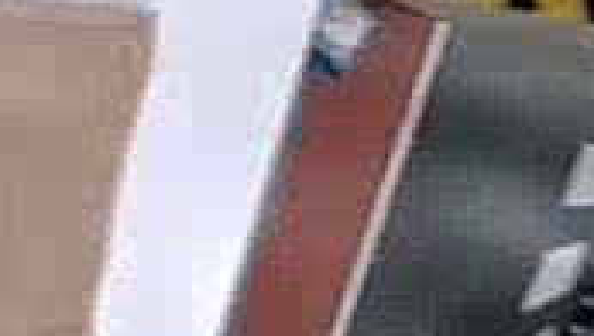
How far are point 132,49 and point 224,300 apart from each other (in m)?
0.267

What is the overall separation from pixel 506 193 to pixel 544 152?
602 millimetres

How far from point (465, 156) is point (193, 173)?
11.626ft

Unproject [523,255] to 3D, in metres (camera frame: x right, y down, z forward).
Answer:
(1.605, 0.637, 5.866)

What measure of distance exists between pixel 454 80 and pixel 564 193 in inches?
127.39

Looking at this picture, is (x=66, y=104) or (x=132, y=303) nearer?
(x=66, y=104)

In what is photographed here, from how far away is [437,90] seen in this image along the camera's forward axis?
334.2 cm

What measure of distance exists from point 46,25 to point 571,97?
5472 mm

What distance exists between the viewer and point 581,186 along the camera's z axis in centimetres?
687.7

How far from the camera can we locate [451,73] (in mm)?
3409

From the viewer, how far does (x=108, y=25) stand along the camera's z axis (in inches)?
15.99

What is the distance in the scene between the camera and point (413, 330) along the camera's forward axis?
13.856 ft

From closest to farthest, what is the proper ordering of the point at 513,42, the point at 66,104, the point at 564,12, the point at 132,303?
the point at 66,104 → the point at 132,303 → the point at 564,12 → the point at 513,42

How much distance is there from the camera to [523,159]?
4.935m

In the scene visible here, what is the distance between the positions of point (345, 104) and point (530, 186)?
3.028 metres

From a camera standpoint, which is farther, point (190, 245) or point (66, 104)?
point (190, 245)

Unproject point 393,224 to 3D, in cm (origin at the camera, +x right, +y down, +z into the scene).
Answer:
(40.3, 25.0, 344.7)

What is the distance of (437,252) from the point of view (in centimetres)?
410.6

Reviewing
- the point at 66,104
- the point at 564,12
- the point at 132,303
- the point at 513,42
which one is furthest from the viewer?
the point at 513,42

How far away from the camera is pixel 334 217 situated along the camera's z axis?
2.892 meters

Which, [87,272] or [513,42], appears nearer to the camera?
[87,272]

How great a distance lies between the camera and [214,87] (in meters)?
0.519

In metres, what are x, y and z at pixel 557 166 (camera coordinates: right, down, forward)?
(1.837, -0.017, 5.844)
